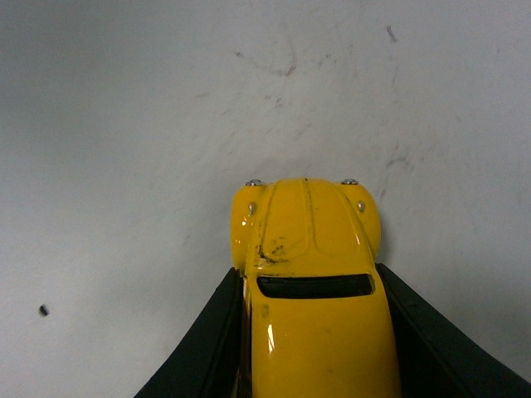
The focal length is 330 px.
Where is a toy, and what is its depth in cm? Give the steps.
Location: (309, 283)
Edge pixels: (244, 293), (382, 286)
Apparent span = sqrt((382 - 244)**2 + (293 - 286)**2) = 138 px
True span ~ 3.5 cm
Depth = focal length * true span / apparent span = 330 * 3.5 / 138 = 8.4 cm
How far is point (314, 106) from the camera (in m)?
0.139
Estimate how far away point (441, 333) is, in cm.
7.0
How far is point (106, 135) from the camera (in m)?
0.126
